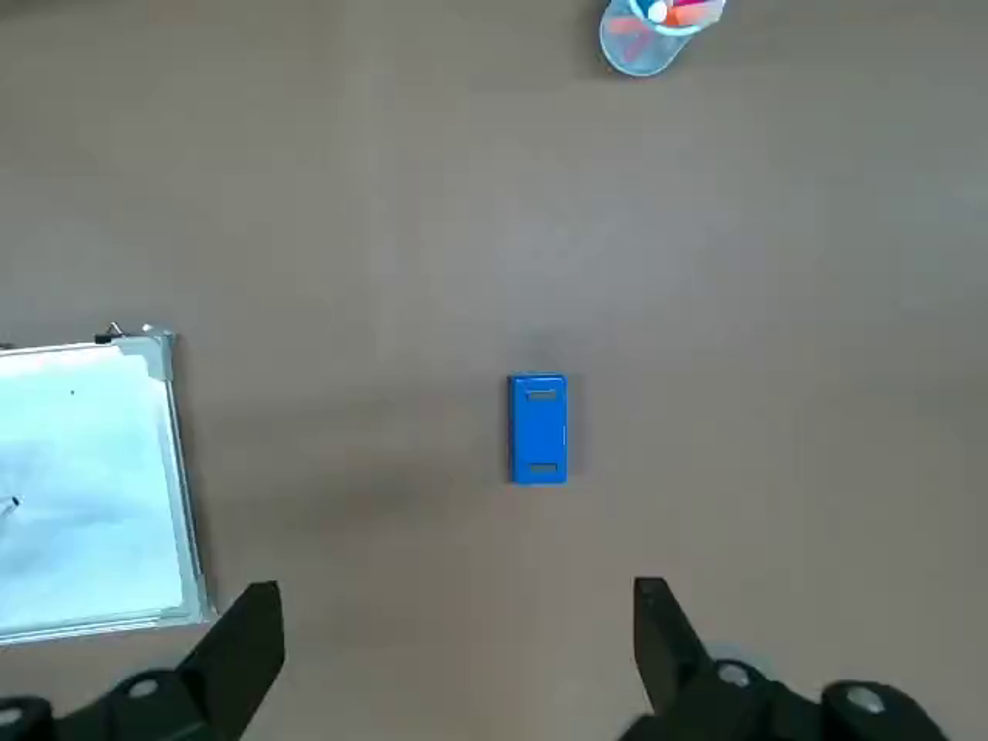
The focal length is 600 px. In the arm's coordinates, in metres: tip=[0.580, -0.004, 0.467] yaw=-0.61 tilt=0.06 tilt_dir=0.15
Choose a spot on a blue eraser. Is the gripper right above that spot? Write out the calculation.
Blue eraser: at (536, 394)
Going straight down, the gripper lands at: (470, 392)
Gap right in the image ≈ 0.064 m
Gap up in the image ≈ 0.001 m
Image right, in the arm's axes = (cos(yaw), sin(yaw)) = (cos(-0.61), sin(-0.61)) = (0.820, -0.573)
Image up, in the arm's axes = (-sin(yaw), cos(yaw)) = (0.573, 0.820)
Move = gap right × image right + gap up × image up = 0.064 × (0.820, -0.573) + 0.001 × (0.573, 0.820) = (0.053, -0.036) m
Target = tip + move = (0.580, -0.004) + (0.053, -0.036) = (0.633, -0.040) m
Distance to move = √(0.053² + (-0.036)²) = 0.064 m
Lined up (within 0.02 m)? 0.064 ≥ 0.02, so no
